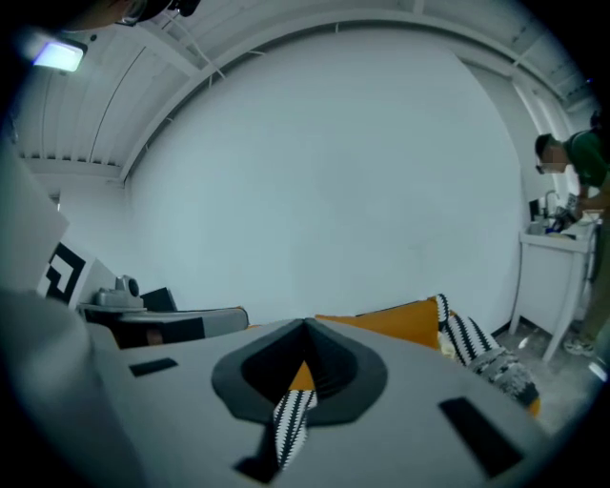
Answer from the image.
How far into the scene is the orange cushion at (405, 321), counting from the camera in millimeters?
The orange cushion at (405, 321) is at a depth of 450 millimetres.
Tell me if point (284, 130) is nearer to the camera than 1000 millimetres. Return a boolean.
True
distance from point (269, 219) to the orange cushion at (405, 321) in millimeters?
Taking depth into account, point (269, 219) and the orange cushion at (405, 321) are 760 millimetres apart.
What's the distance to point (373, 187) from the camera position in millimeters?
Looking through the camera, point (373, 187) is about 585 millimetres away.
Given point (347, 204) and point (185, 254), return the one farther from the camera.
Out of point (347, 204) and point (185, 254), the one further from the camera is point (185, 254).
